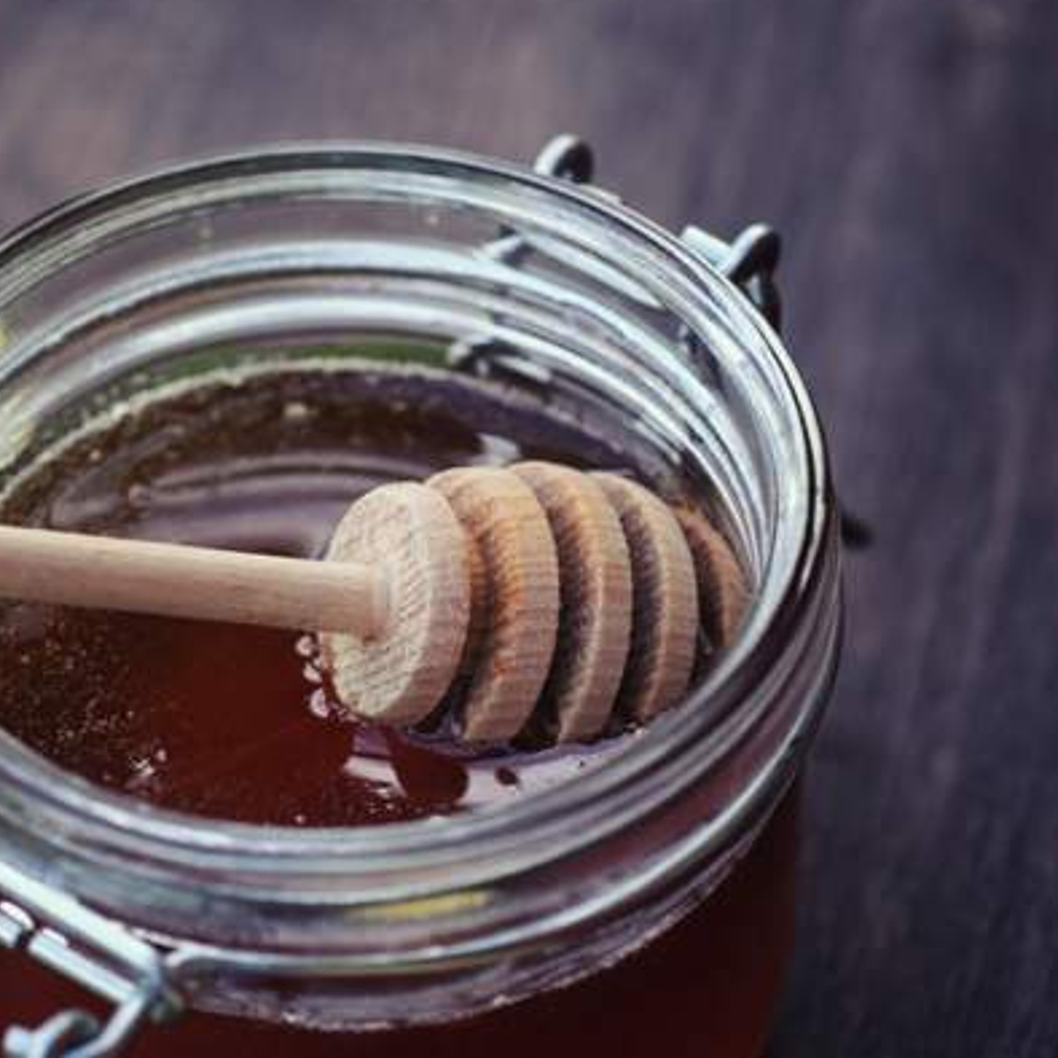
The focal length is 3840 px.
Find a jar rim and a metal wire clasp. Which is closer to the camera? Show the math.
Jar rim: at (414, 836), depth ≈ 29.4 cm
Metal wire clasp: at (715, 251), depth ≈ 34.7 cm
Compare the depths: 29.4 < 34.7
Closer: jar rim
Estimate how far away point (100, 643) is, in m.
0.34
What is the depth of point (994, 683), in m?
0.39
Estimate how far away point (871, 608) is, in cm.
40.4
